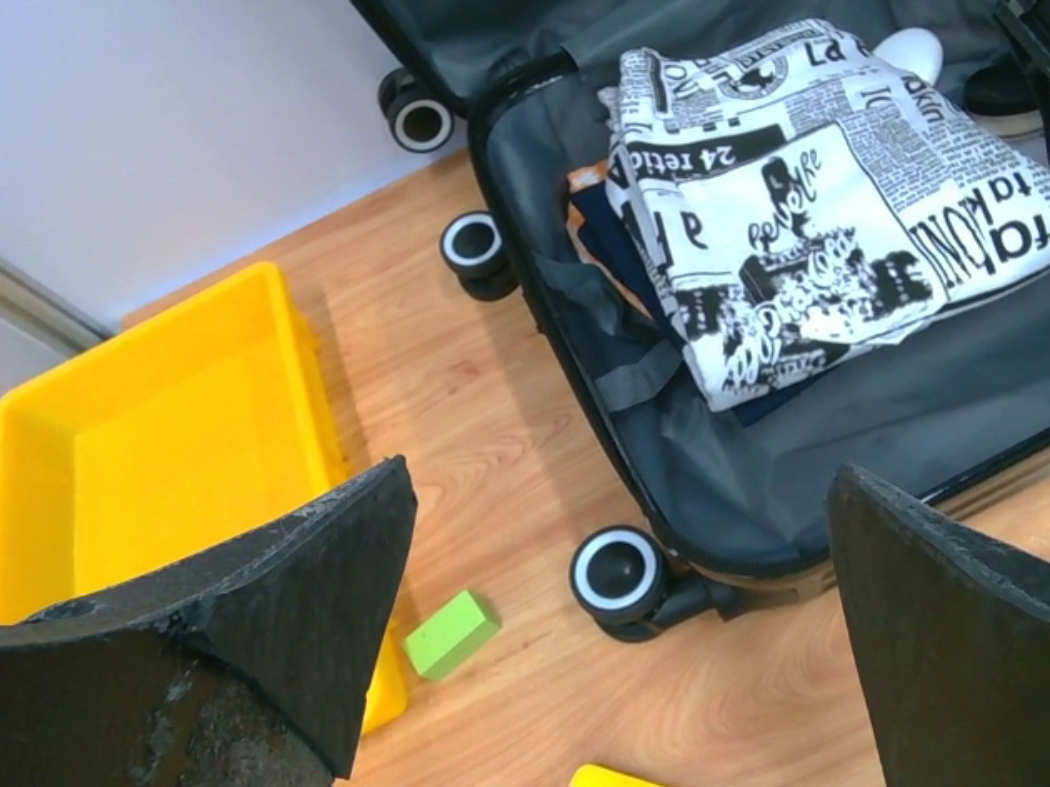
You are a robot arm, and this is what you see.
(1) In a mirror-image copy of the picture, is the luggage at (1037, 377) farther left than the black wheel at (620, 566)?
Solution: yes
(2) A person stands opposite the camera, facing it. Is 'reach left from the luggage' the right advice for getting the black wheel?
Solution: no
